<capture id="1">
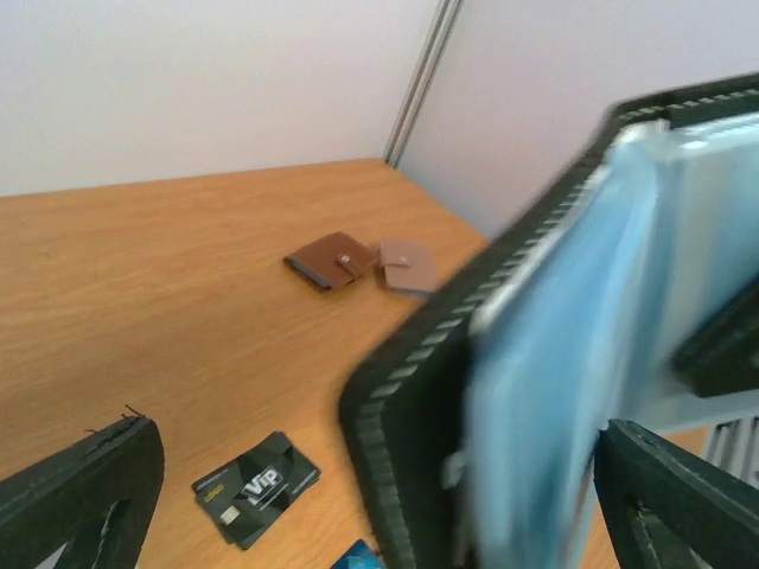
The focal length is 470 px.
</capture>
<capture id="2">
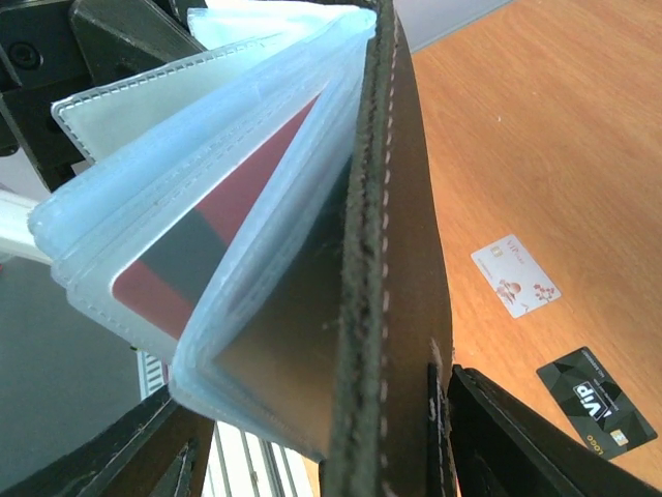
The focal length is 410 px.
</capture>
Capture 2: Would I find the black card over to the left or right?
right
